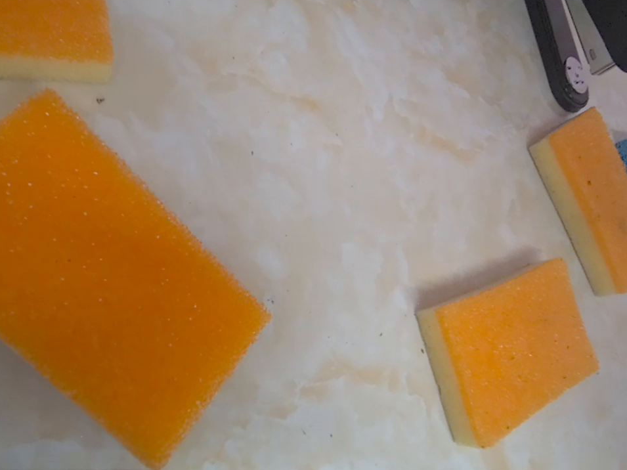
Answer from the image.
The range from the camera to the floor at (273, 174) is 21.7 centimetres.
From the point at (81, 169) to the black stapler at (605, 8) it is 36.7 centimetres.
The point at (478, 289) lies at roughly 25.8 centimetres from the camera.
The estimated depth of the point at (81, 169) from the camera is 15.4 centimetres.
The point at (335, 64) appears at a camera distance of 25.7 centimetres.
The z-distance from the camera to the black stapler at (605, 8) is 34.3 centimetres.
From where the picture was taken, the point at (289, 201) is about 21.8 centimetres away.
